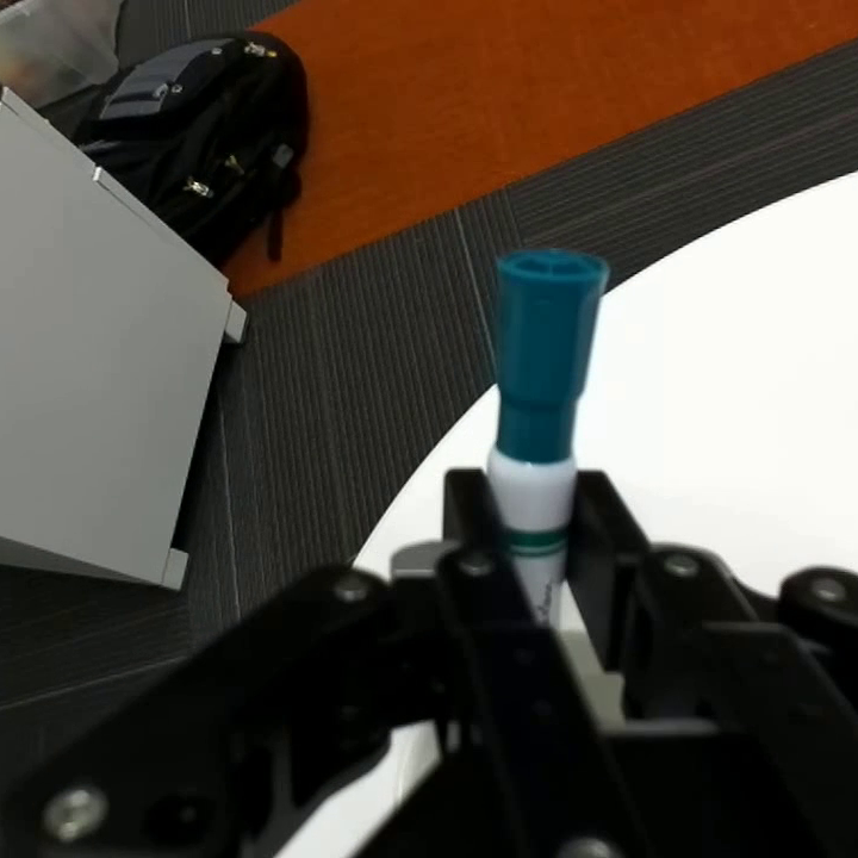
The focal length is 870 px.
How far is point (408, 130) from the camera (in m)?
1.36
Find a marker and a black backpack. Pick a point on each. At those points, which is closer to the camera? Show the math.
Marker: at (552, 281), depth ≈ 14.0 cm
Black backpack: at (197, 117), depth ≈ 133.1 cm
Compare the depths: 14.0 < 133.1
Answer: marker
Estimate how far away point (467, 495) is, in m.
0.15
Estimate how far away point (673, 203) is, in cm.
113.1
